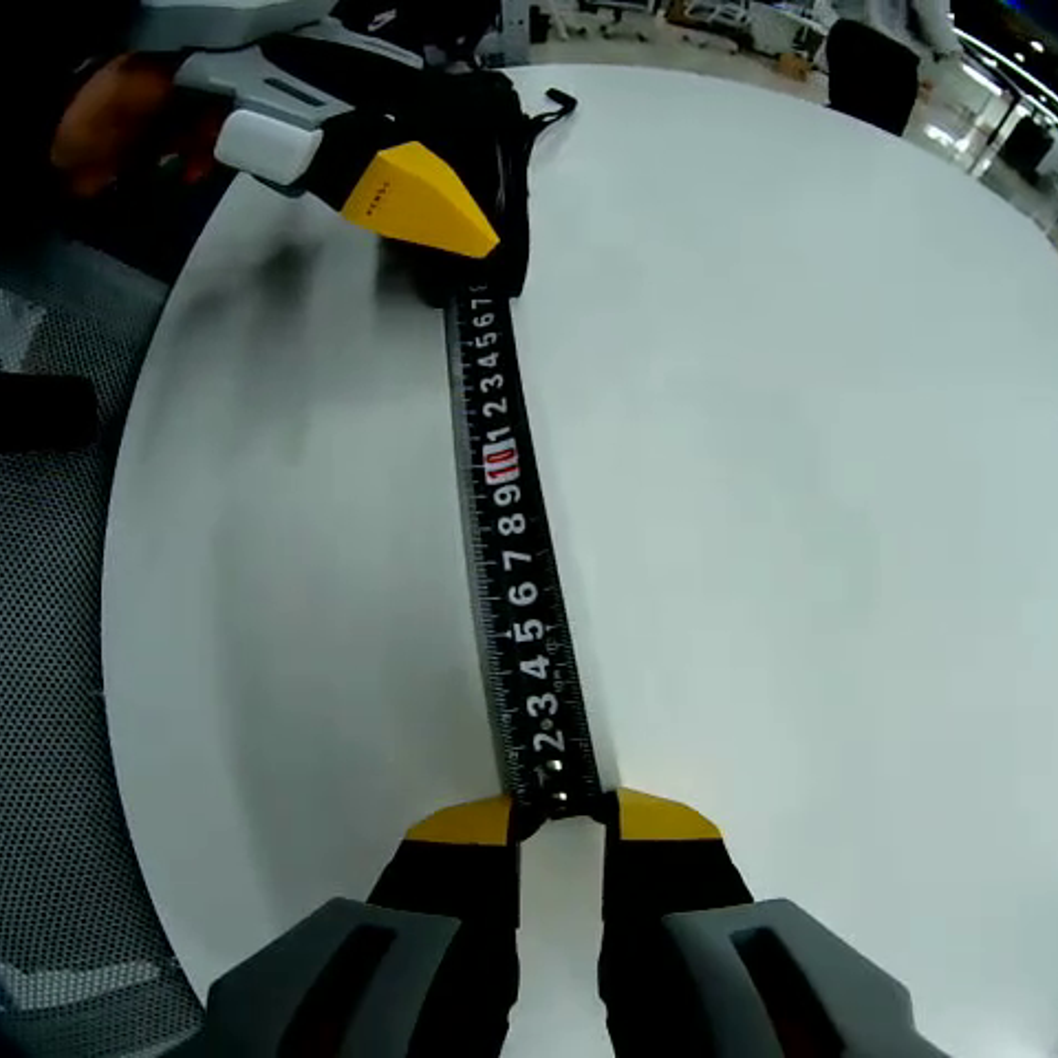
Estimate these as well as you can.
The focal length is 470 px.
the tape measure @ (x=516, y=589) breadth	2.3 cm
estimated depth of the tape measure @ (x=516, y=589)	12.5 cm
